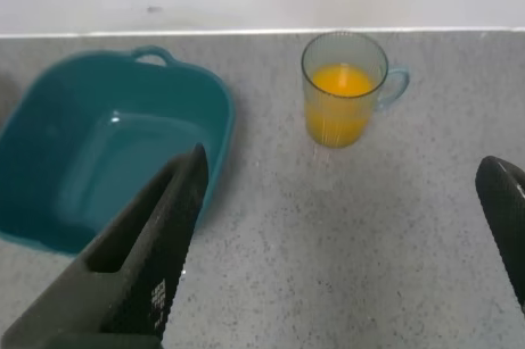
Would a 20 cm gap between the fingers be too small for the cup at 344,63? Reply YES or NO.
NO

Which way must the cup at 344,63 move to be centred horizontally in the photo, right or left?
left

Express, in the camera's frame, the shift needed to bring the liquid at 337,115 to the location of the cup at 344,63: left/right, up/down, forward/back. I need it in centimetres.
0.9 cm to the right / 6.0 cm up / 2.1 cm forward

